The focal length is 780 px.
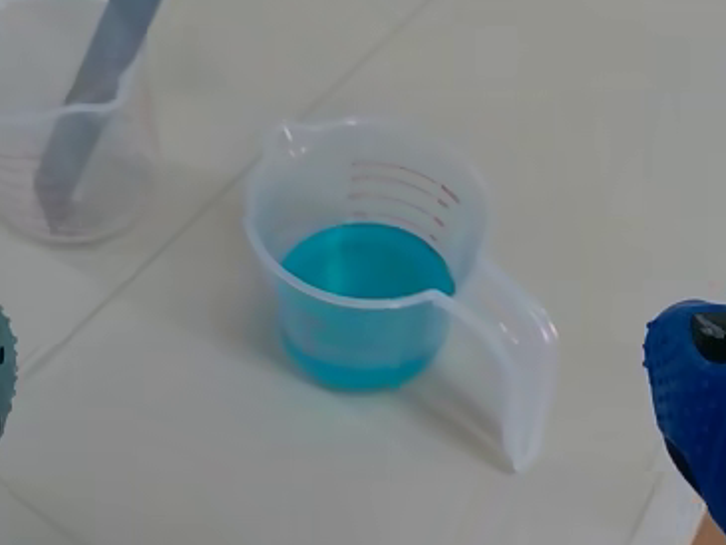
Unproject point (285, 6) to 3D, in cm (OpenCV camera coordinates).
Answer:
(-4.8, -16.5, 49.5)

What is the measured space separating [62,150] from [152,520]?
0.158 m

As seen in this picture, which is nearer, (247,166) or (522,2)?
(247,166)

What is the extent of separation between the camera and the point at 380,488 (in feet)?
1.029

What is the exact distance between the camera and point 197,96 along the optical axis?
17.60 inches

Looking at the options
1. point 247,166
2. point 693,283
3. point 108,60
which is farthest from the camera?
point 247,166

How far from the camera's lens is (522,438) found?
312 mm

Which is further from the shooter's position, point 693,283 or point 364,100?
point 364,100

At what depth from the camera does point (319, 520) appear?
12.03 inches

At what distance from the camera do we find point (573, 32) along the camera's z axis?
486mm

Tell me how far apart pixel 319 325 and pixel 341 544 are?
0.087m

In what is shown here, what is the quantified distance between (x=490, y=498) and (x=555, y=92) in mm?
251

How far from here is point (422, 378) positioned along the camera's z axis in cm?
34.3

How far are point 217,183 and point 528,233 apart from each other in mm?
161

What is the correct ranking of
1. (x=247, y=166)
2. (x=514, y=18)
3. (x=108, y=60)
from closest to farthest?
(x=108, y=60) → (x=247, y=166) → (x=514, y=18)

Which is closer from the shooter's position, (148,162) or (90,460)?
(90,460)

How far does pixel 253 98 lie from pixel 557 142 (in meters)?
0.172

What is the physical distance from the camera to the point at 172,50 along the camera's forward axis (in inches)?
18.52

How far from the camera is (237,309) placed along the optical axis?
1.194 ft

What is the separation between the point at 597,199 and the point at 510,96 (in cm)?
8.6

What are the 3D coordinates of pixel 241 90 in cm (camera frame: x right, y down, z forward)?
(-6.8, -10.3, 45.0)

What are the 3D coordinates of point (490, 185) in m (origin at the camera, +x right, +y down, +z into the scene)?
(0.067, -0.045, 0.411)

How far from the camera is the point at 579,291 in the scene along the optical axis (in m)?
0.373
